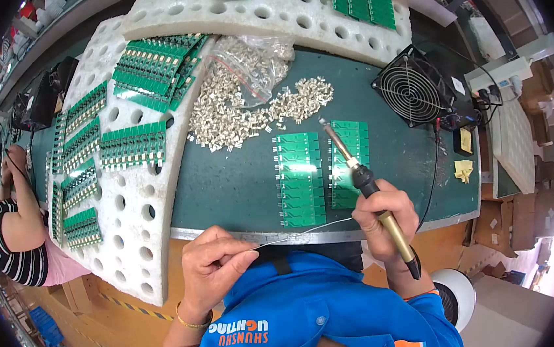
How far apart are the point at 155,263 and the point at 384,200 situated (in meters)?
0.322

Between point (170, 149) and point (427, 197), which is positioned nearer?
point (170, 149)

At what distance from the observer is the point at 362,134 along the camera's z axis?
0.308 m

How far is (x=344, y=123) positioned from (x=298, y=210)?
15.7cm

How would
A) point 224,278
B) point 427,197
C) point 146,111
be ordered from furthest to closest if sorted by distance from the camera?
1. point 427,197
2. point 146,111
3. point 224,278

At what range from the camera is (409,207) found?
15.7cm

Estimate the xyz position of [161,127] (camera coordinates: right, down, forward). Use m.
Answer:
(-0.170, -0.067, 0.258)

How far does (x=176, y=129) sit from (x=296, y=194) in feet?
0.665

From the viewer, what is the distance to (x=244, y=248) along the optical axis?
20.7 centimetres

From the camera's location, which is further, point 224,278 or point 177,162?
point 177,162

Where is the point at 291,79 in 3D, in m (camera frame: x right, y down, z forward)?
(0.023, -0.157, 0.311)

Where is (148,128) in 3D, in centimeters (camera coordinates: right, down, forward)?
(-19.5, -6.8, 25.6)

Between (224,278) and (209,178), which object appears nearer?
(224,278)

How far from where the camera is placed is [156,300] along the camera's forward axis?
0.802ft

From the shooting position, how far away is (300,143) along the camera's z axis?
301mm

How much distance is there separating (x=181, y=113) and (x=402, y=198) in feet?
0.969

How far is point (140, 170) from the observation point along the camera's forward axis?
0.829 ft

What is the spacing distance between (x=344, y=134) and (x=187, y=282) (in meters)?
0.309

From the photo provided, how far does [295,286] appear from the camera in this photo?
27.7 cm

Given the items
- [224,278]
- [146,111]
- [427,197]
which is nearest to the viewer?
[224,278]

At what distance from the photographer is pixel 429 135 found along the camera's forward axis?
0.334 m

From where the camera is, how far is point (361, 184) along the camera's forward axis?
7.11 inches

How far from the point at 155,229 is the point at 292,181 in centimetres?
22.1
